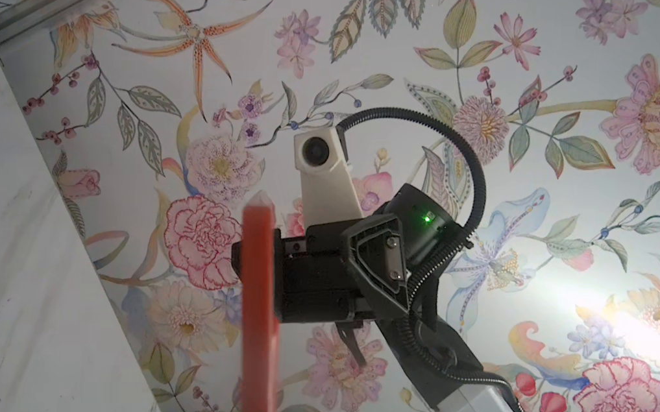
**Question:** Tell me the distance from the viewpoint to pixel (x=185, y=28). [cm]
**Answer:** Estimated at 66.1 cm.

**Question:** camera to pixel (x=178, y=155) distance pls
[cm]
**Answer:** Looks like 67.8 cm.

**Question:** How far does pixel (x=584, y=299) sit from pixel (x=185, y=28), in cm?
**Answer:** They're about 76.3 cm apart.

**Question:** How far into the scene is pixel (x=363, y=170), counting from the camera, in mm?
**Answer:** Looks like 721 mm.

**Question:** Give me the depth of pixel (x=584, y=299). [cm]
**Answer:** Close to 78.7 cm.

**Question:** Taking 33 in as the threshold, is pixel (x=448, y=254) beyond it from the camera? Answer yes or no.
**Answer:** No

